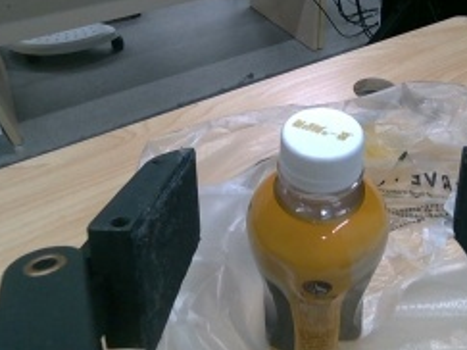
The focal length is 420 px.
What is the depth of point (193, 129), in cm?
28.4
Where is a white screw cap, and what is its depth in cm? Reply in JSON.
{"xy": [321, 152], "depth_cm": 14.0}
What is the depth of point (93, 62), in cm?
172.5
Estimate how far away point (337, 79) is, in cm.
48.6
